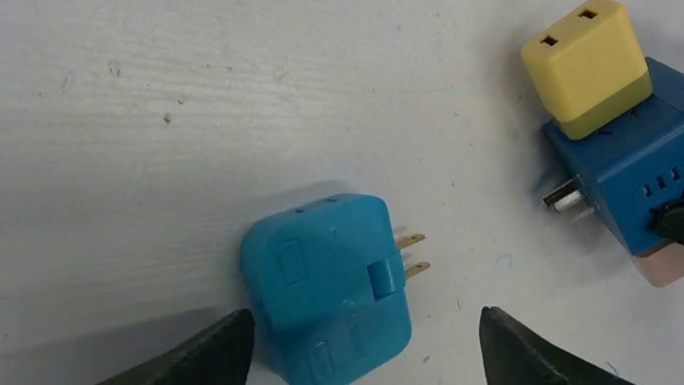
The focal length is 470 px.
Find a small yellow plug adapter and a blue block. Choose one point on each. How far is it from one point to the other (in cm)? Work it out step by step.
Small yellow plug adapter: pixel (585, 64), depth ~ 20.1 cm
Blue block: pixel (671, 149), depth ~ 19.6 cm
Difference in the image plane ~ 5.1 cm
Depth difference = 20.1 - 19.6 = 0.5 cm
Total distance = sqrt(difference in the image plane**2 + depth difference**2) = sqrt(5.1**2 + 0.5**2) = 5.1 cm
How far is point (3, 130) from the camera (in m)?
0.117
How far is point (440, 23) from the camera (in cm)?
19.6
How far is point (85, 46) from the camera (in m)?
0.125
